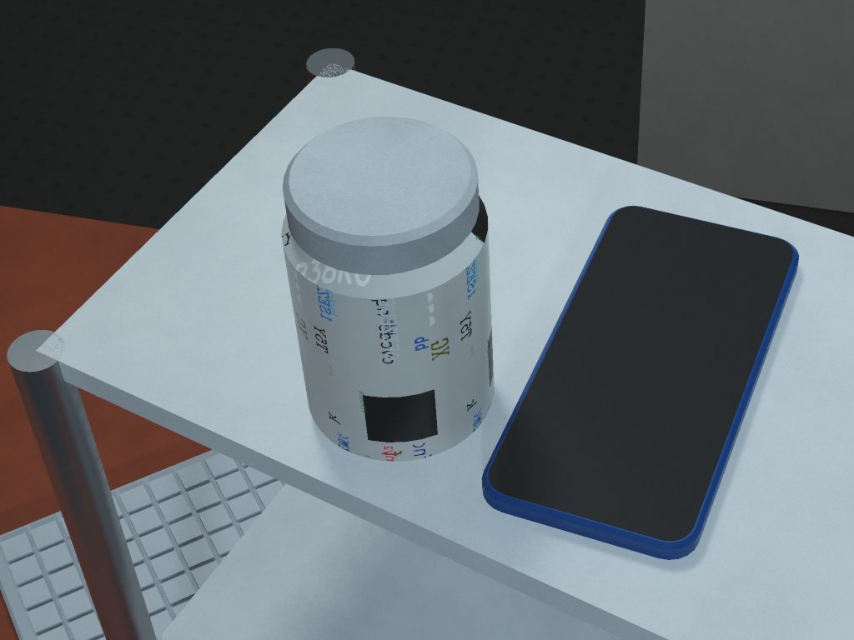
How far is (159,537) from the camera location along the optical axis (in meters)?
0.98

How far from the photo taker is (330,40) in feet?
8.94

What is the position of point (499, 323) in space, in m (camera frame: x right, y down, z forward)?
(0.025, 0.001, 0.553)

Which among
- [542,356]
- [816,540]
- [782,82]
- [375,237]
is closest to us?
[375,237]

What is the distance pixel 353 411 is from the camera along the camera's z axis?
19.39 inches

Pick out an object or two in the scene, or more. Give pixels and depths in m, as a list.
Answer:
- jar (390, 287): 0.454 m

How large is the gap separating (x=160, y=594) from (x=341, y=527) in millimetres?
251

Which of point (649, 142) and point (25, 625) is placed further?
point (649, 142)

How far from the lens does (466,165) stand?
0.46 m

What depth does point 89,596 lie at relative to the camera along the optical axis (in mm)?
954

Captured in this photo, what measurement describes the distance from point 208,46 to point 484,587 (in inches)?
84.18

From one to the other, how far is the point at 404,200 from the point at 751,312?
5.77 inches

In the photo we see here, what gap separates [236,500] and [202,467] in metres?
0.04

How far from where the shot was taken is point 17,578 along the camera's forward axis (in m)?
0.96

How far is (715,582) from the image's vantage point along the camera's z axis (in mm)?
475

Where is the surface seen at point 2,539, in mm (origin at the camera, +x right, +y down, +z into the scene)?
(-258, 134, 987)

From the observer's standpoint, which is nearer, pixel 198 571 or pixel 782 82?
pixel 198 571

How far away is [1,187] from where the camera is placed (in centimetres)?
250.4
